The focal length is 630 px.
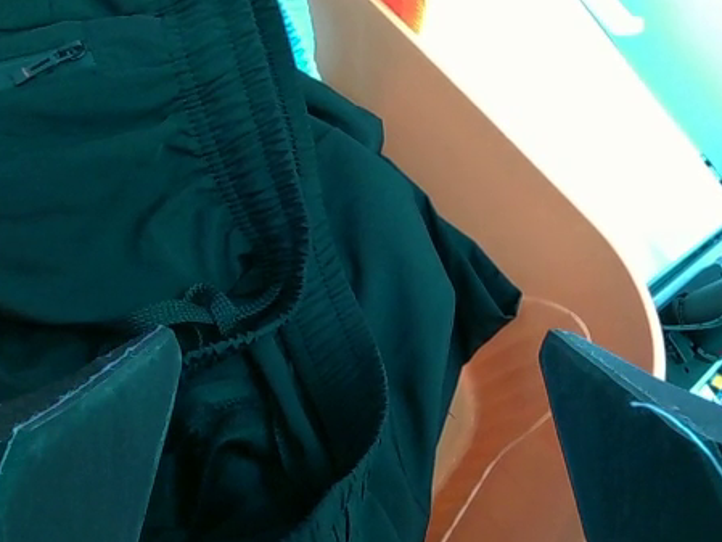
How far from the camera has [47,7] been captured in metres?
0.252

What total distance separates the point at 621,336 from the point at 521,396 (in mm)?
78

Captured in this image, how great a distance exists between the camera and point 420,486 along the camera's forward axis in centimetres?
30.3

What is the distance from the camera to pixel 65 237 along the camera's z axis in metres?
0.247

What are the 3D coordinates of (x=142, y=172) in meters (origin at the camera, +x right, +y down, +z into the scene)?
(-0.088, -0.040, 0.254)

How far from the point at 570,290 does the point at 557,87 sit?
394 mm

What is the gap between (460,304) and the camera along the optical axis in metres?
0.368

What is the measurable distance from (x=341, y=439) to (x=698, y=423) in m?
0.196

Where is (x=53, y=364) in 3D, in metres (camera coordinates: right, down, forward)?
(-0.128, 0.039, 0.263)

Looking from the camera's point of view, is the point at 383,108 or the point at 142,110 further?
the point at 383,108

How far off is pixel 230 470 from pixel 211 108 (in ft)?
0.493

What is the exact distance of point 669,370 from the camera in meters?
0.544

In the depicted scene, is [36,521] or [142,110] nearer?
[36,521]

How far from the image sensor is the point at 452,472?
0.391 metres

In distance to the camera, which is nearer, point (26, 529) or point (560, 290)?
point (26, 529)

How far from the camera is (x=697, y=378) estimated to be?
0.557 metres

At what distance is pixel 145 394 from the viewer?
12.6cm
